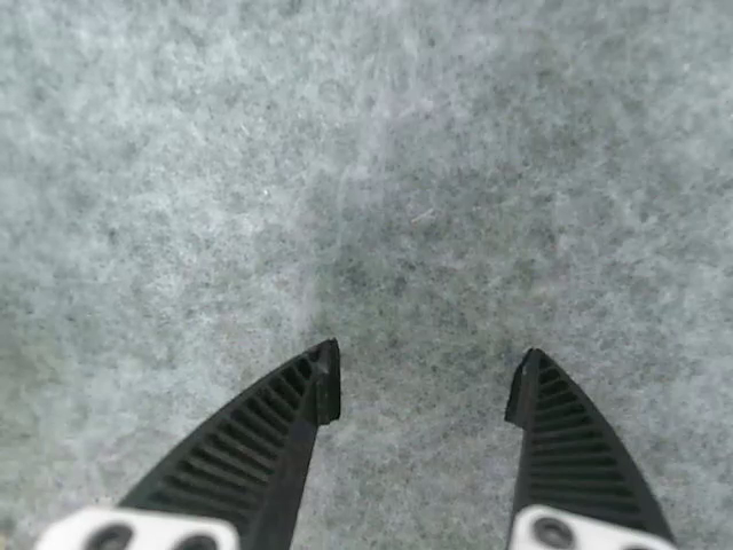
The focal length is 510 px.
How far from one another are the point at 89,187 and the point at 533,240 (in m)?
0.107

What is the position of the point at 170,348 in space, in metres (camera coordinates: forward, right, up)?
(0.129, -0.052, -0.018)

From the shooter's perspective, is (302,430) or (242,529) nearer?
(242,529)

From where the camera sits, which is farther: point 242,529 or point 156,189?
point 156,189

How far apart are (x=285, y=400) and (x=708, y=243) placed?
0.103 metres

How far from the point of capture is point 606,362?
0.411ft

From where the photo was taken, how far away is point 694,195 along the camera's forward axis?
119 millimetres

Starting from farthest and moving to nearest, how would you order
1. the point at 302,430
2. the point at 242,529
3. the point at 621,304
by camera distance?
the point at 621,304, the point at 302,430, the point at 242,529

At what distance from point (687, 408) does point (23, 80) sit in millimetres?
179

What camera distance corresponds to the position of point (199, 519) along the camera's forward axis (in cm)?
7.7

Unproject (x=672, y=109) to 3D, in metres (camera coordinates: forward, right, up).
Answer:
(0.117, 0.066, 0.038)

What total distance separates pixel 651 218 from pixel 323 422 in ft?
0.290

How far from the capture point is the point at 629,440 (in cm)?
12.8

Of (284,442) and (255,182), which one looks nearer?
(284,442)

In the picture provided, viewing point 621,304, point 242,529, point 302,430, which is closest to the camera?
point 242,529

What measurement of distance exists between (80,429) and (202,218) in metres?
0.063

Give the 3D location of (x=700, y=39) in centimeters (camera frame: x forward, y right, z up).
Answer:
(11.5, 7.1, 5.3)

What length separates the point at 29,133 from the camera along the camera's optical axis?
125 millimetres

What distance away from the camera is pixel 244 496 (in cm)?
8.2

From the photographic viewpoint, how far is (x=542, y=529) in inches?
2.90

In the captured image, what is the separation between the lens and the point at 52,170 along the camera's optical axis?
126 mm

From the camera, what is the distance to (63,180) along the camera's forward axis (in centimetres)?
12.6

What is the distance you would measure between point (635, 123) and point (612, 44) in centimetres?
1.8
